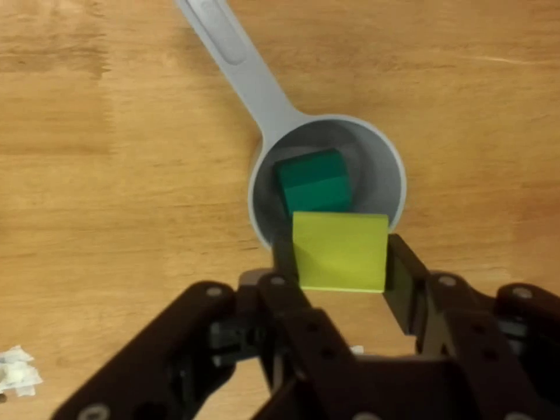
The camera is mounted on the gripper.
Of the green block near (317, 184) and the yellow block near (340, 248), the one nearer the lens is the yellow block.
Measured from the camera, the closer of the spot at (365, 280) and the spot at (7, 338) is the spot at (365, 280).
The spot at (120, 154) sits 261 mm from the camera.
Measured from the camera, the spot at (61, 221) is 270 mm away.
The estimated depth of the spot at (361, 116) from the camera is 278 mm.
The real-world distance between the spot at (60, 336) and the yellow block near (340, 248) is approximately 239 mm.
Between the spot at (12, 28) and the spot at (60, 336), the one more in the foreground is the spot at (12, 28).
